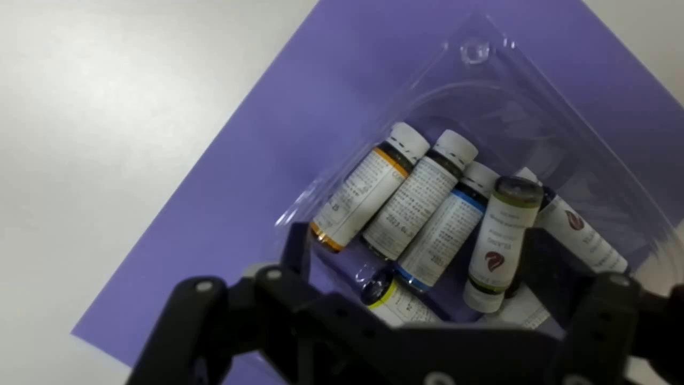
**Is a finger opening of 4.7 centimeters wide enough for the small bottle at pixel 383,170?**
yes

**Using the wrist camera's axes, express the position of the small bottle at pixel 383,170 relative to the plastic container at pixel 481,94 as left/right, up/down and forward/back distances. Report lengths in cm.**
6 centimeters left, 5 centimeters down, 2 centimeters back

